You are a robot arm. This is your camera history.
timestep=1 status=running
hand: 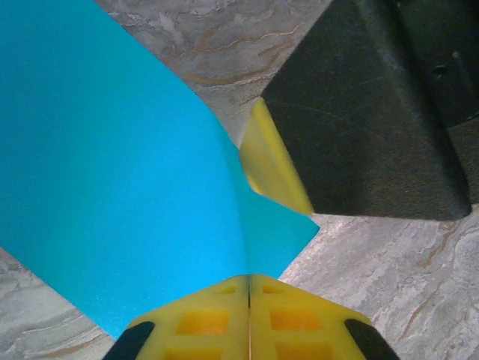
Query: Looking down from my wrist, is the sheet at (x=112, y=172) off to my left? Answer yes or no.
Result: yes
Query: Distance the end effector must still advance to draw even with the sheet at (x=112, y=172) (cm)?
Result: 4.8 centimetres
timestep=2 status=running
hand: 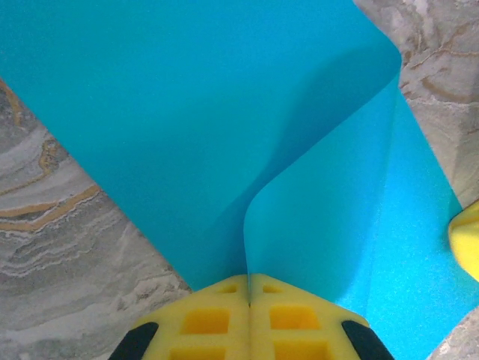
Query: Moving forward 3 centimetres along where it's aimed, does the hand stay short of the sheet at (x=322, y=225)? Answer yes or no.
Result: no
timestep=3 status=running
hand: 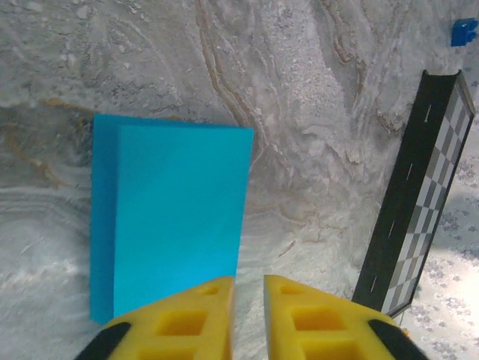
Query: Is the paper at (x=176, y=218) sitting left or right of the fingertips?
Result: left
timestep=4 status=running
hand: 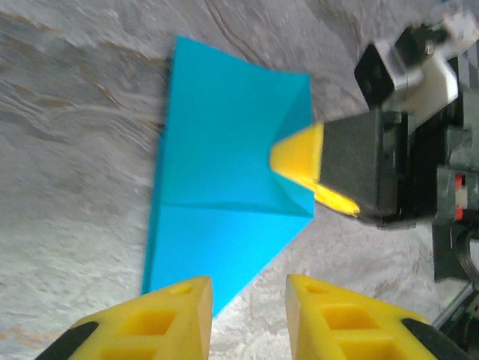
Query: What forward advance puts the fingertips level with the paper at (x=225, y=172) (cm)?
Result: 9.4 centimetres
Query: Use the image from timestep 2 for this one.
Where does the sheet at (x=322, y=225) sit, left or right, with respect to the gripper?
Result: right
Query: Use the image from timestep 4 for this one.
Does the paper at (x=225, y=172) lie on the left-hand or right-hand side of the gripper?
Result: left
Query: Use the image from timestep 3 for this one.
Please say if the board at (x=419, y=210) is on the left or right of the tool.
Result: right
